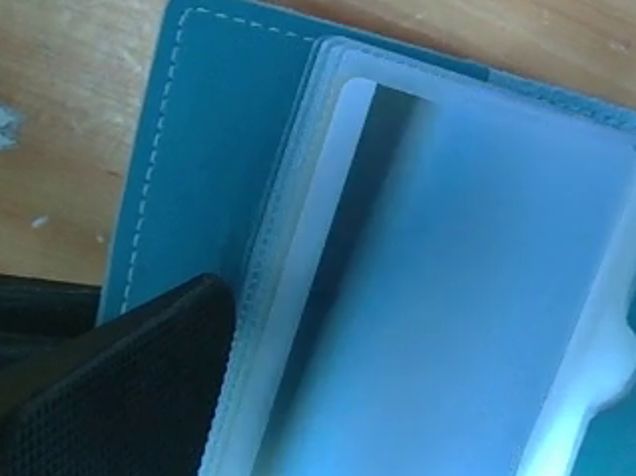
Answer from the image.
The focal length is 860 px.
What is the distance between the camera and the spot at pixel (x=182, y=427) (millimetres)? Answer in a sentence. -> The spot at pixel (x=182, y=427) is at a depth of 135 millimetres.
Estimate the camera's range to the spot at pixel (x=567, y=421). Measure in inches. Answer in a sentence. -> The distance between the lens and the spot at pixel (x=567, y=421) is 6.8 inches.
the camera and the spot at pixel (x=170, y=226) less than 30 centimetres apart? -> Yes.
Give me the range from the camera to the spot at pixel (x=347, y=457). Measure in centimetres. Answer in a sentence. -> The camera sees the spot at pixel (x=347, y=457) at a depth of 15.1 centimetres.
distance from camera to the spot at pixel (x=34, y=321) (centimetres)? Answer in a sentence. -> The camera is separated from the spot at pixel (x=34, y=321) by 15.3 centimetres.
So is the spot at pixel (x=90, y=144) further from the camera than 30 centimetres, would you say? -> No.
